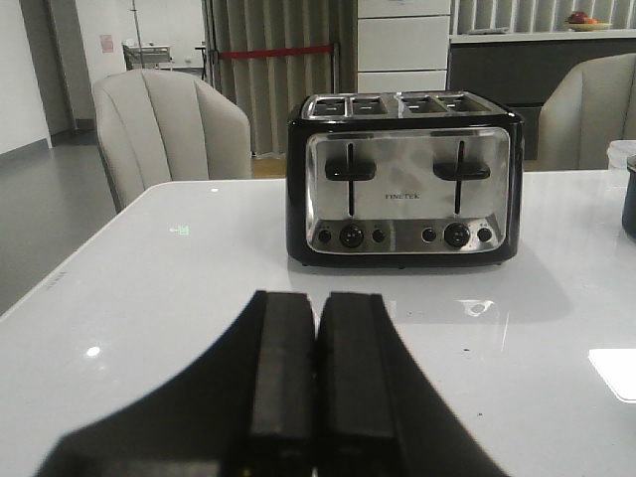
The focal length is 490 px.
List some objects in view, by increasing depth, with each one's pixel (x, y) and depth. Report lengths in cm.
black silver toaster: [433, 178], 52.1 cm
beige upholstered chair: [154, 127], 153.8 cm
beige upholstered chair: [593, 106], 162.4 cm

